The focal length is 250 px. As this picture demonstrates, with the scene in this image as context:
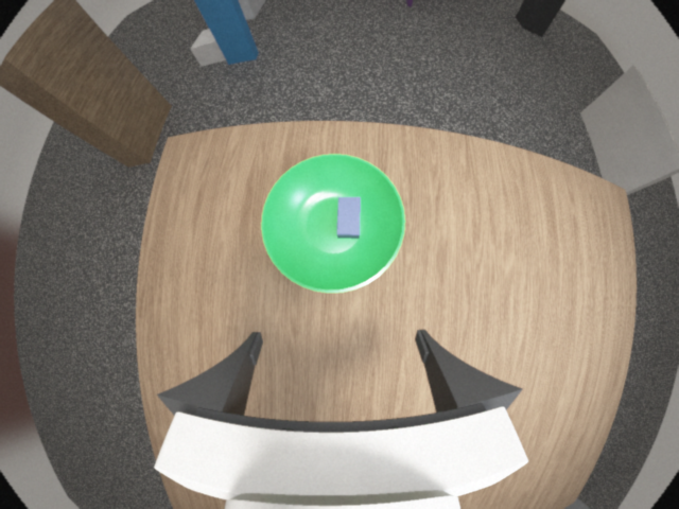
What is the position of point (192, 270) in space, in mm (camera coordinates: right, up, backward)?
(-228, -26, -342)

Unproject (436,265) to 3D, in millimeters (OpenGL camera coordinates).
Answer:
(134, -15, -327)

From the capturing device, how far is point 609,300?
29.6 centimetres

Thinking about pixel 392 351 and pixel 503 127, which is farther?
pixel 503 127

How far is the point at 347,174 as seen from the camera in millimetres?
328

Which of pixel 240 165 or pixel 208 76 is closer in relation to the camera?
pixel 240 165

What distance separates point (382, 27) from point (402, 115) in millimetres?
938

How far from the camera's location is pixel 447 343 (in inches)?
12.29

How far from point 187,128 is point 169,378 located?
149.3 cm

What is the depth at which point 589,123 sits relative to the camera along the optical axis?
1063mm

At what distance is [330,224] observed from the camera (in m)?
0.34

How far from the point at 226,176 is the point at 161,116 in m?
1.53

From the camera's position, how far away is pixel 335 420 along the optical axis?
0.998ft

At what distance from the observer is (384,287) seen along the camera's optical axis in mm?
327

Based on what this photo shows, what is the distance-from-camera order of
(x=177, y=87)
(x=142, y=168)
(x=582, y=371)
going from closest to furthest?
(x=582, y=371), (x=142, y=168), (x=177, y=87)

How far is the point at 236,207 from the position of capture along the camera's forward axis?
13.84 inches

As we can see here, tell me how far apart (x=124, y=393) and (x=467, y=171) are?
2030 millimetres

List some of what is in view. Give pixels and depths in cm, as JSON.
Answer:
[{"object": "block", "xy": [348, 217], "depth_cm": 30.9}, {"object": "bowl", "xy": [313, 224], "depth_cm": 33.8}]
